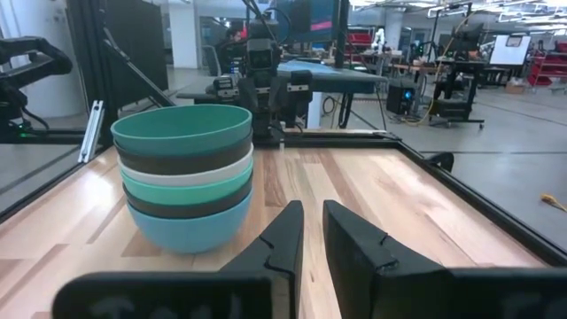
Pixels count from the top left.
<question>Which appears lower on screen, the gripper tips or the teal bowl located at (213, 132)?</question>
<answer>In the picture, the gripper tips appear lower than the teal bowl located at (213, 132).</answer>
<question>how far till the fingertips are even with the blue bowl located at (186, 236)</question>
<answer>About 15.7 cm along the axis.</answer>
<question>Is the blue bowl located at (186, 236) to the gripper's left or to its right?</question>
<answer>Should be left.</answer>
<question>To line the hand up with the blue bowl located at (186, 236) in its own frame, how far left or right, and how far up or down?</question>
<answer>You'd move 11.3 cm to the left and 12.3 cm down.</answer>
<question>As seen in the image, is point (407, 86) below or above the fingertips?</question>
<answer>In the image, point (407, 86) is above the fingertips.</answer>
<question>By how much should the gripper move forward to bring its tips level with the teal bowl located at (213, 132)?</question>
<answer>That'd be 16.3 cm.</answer>
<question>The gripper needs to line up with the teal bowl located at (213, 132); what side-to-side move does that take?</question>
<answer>Close to 7.6 cm to the left.</answer>
